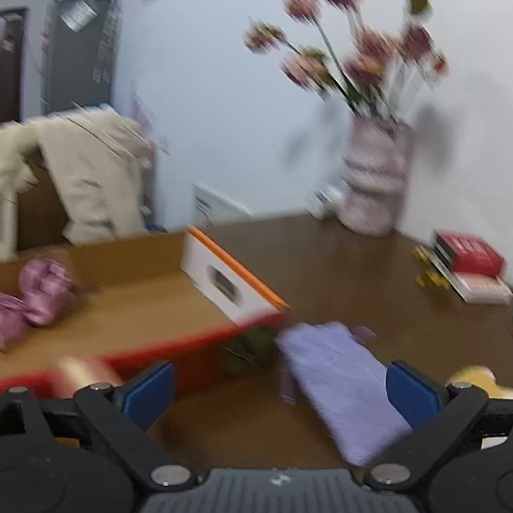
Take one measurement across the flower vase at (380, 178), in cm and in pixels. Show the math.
True span ≈ 13.2 cm
Opposite edges: (343, 171), (406, 184)
Span in the image = √((406 - 343)² + (184 - 171)²) = 64 px
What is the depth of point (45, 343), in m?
0.348
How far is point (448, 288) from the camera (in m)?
0.579
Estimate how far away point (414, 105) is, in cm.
70.4
